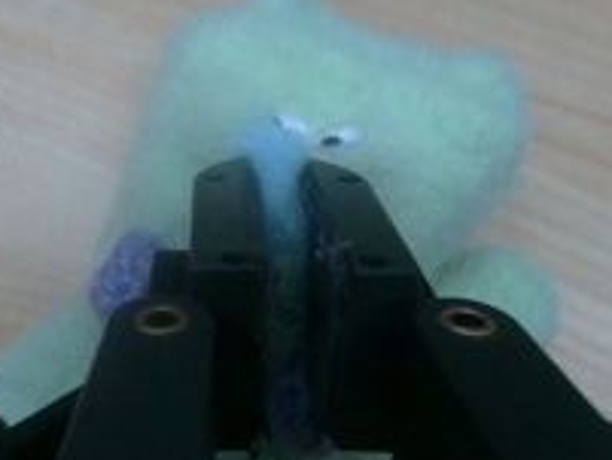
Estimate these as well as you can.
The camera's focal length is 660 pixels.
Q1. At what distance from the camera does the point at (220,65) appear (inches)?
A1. 4.0 in.

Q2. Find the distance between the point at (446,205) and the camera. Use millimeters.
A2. 96 mm.

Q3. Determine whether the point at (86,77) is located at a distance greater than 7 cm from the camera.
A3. Yes.

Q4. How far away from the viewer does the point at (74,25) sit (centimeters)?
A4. 17.9 cm.

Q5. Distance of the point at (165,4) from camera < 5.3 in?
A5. No.

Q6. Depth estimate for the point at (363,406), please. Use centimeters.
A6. 7.5 cm.

